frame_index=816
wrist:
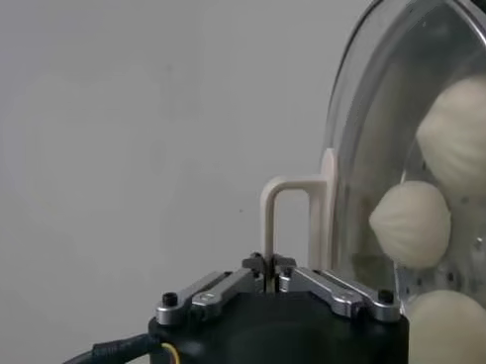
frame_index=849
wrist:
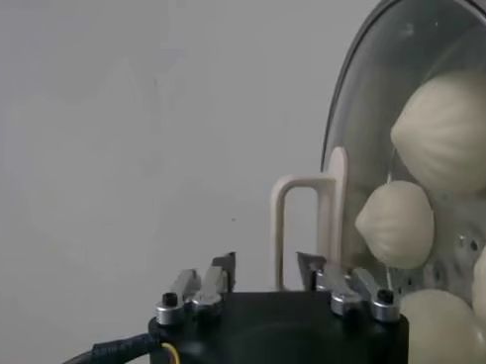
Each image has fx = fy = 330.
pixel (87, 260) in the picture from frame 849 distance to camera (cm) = 57.4
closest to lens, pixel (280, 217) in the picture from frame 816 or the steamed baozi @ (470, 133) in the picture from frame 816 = steamed baozi @ (470, 133) in the picture from frame 816
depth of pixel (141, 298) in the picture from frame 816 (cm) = 58.4
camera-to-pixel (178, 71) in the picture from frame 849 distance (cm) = 53.5
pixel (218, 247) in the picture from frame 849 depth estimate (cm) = 56.4
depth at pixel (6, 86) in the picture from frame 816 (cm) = 55.6
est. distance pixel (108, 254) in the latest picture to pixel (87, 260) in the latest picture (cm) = 3.9
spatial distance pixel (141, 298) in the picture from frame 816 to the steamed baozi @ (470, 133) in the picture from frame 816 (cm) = 55.5
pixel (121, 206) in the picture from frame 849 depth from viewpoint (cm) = 56.2
